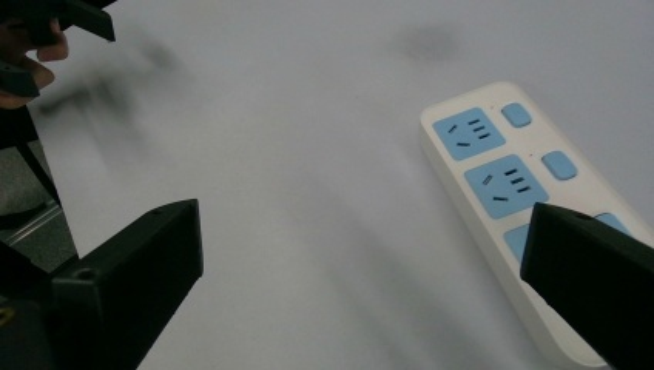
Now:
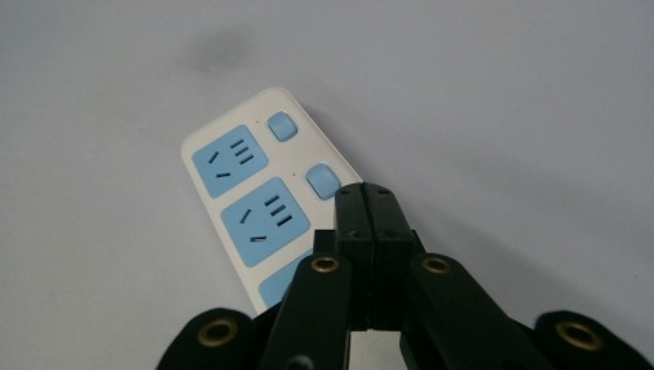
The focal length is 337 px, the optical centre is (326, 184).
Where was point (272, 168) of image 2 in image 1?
[509, 147]
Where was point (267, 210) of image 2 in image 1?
[507, 179]
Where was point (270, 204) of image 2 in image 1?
[510, 174]
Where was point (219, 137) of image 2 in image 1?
[456, 114]
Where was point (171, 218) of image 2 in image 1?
[390, 172]
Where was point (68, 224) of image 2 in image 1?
[297, 160]
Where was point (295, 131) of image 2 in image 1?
[529, 121]
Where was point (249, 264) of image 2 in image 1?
[493, 216]
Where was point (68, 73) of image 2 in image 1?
[287, 40]
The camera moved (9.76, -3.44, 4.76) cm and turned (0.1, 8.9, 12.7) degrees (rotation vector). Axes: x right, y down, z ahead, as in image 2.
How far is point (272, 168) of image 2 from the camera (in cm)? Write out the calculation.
Same point in image 1: (509, 147)
Lens distortion: small
With the camera's turn undone = (509, 147) rotated by (-0.1, -8.9, -12.7) degrees = (435, 119)
Parallax in x = 435 - 272 = 163 px
Pixels from centre = 435 - 326 = 109 px
Depth = (focal length * move right - pixels from centre * move ahead) / parallax = (337 * 9.76 - 109 * 4.76) / 163 = (3289.12 - 518.84) / 163 = 2770.28 / 163 = 17.0 cm
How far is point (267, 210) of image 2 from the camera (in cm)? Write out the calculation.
Same point in image 1: (507, 179)
Lens distortion: small
With the camera's turn undone = (507, 179) rotated by (-0.1, -8.9, -12.7) degrees = (440, 148)
Parallax in x = 440 - 267 = 173 px
Pixels from centre = 440 - 326 = 114 px
Depth = (focal length * move right - pixels from centre * move ahead) / parallax = (337 * 9.76 - 114 * 4.76) / 173 = (3289.12 - 542.64) / 173 = 2746.48 / 173 = 15.9 cm
